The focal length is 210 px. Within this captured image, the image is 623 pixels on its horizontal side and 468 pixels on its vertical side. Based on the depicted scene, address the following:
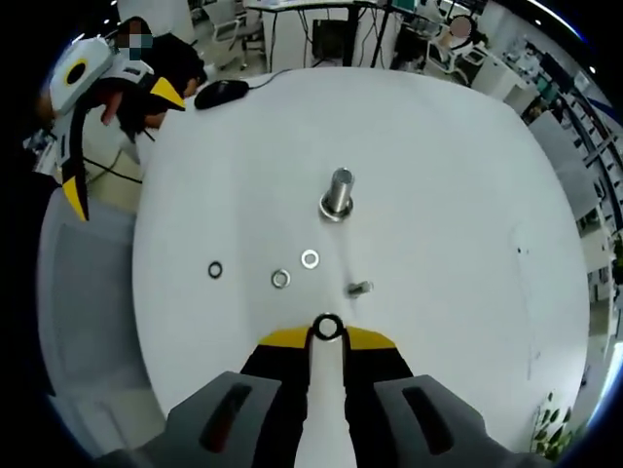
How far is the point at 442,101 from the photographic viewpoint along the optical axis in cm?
32.4

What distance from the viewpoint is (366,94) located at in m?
0.304

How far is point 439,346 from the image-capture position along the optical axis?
0.180 metres

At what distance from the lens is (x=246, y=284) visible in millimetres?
197

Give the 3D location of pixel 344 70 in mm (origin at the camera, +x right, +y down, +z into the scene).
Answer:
(55, -357, 331)

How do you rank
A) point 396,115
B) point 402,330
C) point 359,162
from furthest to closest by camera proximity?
1. point 396,115
2. point 359,162
3. point 402,330

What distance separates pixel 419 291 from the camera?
0.201m

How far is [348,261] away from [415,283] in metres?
0.078

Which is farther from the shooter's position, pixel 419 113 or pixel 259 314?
pixel 419 113

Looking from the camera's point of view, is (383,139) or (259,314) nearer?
(259,314)

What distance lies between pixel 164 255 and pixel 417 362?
0.314 meters

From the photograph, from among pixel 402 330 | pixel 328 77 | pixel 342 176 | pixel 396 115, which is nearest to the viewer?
pixel 342 176

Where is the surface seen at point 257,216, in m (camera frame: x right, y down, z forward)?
(-0.067, -0.024, 0.220)

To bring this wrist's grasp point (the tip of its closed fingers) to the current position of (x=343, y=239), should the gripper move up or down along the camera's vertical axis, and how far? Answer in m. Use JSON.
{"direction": "up", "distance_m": 0.061}

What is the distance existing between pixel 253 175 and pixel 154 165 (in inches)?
7.64

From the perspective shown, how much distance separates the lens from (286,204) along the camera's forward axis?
0.741ft

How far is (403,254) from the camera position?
21.3 cm

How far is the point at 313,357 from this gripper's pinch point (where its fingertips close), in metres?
0.074

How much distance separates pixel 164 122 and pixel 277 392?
467 mm

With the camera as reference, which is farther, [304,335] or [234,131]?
[234,131]

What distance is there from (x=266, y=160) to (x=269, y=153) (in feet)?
0.039

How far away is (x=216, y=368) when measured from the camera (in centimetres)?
16.7

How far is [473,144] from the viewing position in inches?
11.29

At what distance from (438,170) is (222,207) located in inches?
11.68

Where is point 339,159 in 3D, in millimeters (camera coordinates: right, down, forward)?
(26, -101, 249)

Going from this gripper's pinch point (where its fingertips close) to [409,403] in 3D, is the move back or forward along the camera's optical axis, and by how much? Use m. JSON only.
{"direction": "back", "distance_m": 0.080}

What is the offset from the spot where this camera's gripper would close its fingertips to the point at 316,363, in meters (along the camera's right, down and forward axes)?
(-0.006, 0.058, 0.050)
